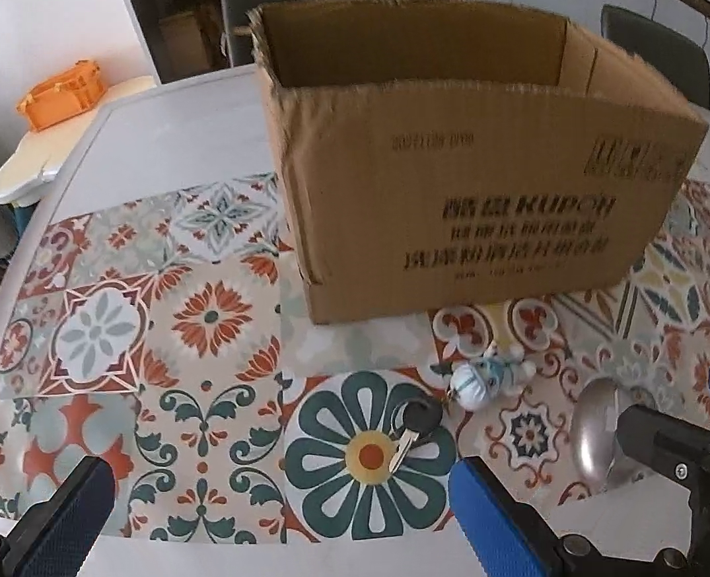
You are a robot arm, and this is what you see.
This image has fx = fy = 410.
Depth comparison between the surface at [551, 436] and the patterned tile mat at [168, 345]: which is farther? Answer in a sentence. The farther one is the patterned tile mat at [168, 345].
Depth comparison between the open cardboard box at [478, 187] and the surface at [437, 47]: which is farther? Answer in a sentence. The farther one is the surface at [437, 47].
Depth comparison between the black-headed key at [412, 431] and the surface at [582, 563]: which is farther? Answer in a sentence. The farther one is the black-headed key at [412, 431].
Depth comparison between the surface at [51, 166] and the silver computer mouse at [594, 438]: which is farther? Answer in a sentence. The farther one is the surface at [51, 166].
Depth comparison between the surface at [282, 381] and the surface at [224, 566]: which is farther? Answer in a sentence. The farther one is the surface at [282, 381].
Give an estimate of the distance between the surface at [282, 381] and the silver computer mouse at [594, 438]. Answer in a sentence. It's about 0.176 m.
